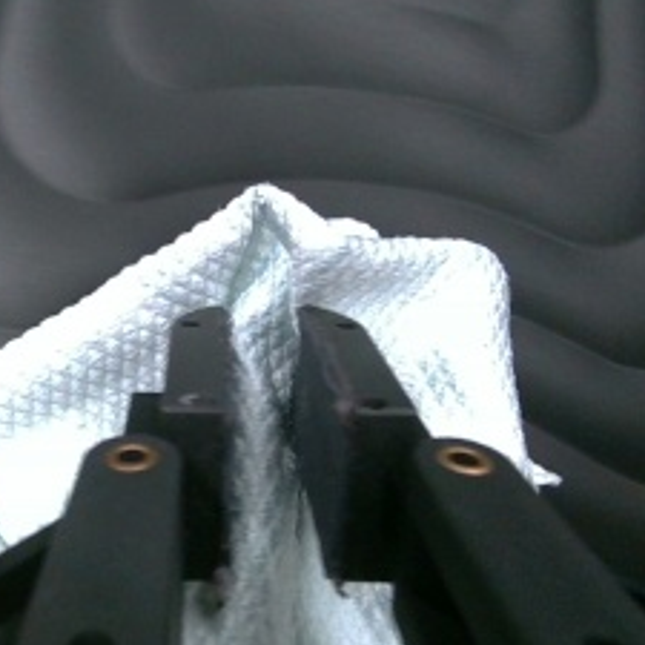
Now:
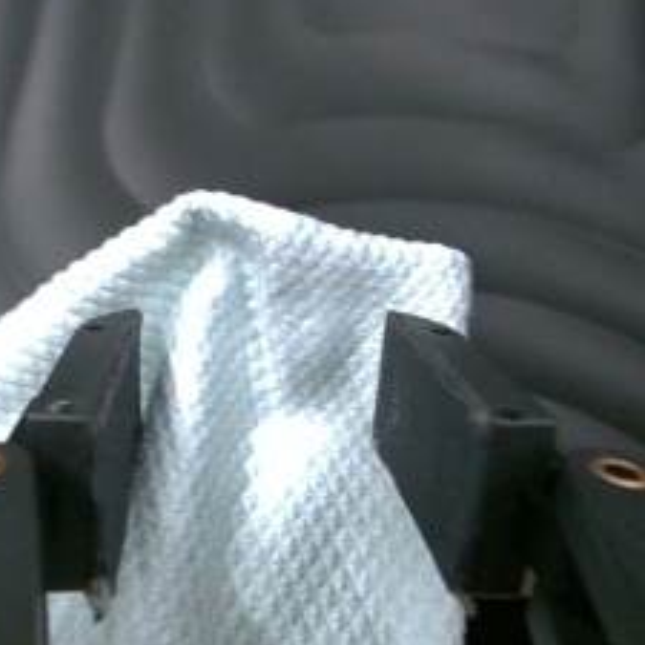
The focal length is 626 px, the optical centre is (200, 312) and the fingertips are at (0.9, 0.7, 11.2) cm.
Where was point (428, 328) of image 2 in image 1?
[335, 322]
